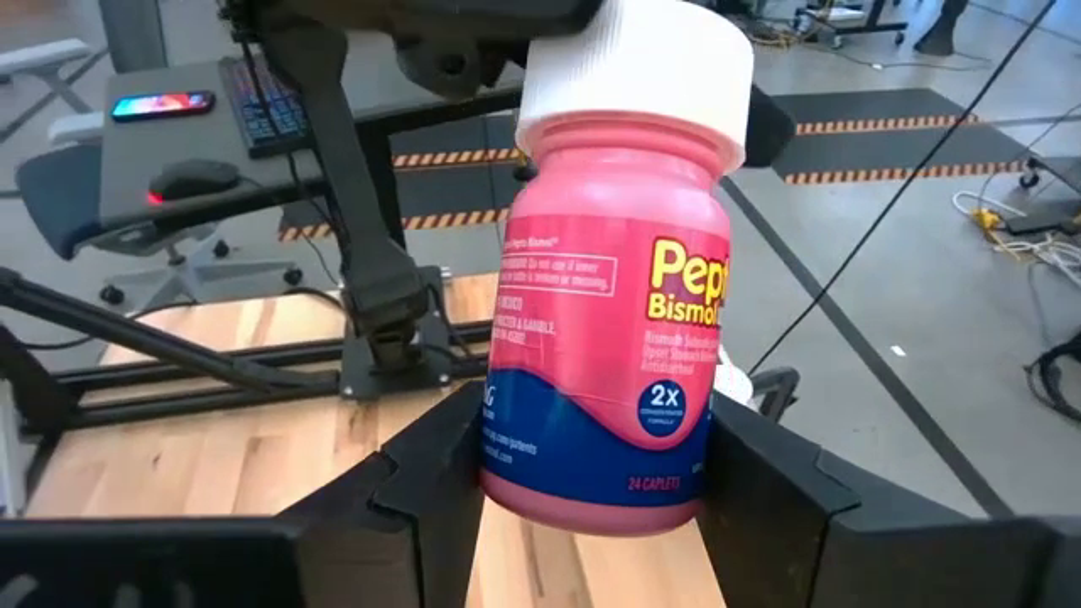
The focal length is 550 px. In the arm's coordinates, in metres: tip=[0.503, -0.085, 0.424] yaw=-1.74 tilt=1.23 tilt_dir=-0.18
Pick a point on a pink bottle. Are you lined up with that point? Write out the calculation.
Pink bottle: at (635, 98)
Spot straight below the gripper: (588, 399)
Gap right in the image ≈ 0.003 m
Gap up in the image ≈ 0.010 m
Image right, in the arm's axes = (cos(yaw), sin(yaw)) = (cos(-1.74), sin(-1.74)) = (-0.168, -0.986)
Image up, in the arm's axes = (-sin(yaw), cos(yaw)) = (0.986, -0.168)
Move = gap right × image right + gap up × image up = 0.003 × (-0.168, -0.986) + 0.010 × (0.986, -0.168) = (0.009, -0.005) m
New position = tip + move = (0.503, -0.085) + (0.009, -0.005) = (0.512, -0.090) m
Distance to move = √(0.009² + (-0.005)²) = 0.010 m
Lined up (within 0.02 m)? 0.010 < 0.02, so yes
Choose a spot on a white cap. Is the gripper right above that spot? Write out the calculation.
White cap: at (659, 61)
Spot straight below the gripper: (588, 399)
Gap right in the image ≈ 0.007 m
Gap up in the image ≈ 0.013 m
Image right, in the arm's axes = (cos(yaw), sin(yaw)) = (cos(-1.74), sin(-1.74)) = (-0.168, -0.986)
Image up, in the arm's axes = (-sin(yaw), cos(yaw)) = (0.986, -0.168)
Move = gap right × image right + gap up × image up = 0.007 × (-0.168, -0.986) + 0.013 × (0.986, -0.168) = (0.012, -0.009) m
New position = tip + move = (0.503, -0.085) + (0.012, -0.009) = (0.515, -0.094) m
Distance to move = √(0.012² + (-0.009)²) = 0.015 m
Lined up (within 0.02 m)? 0.015 < 0.02, so yes
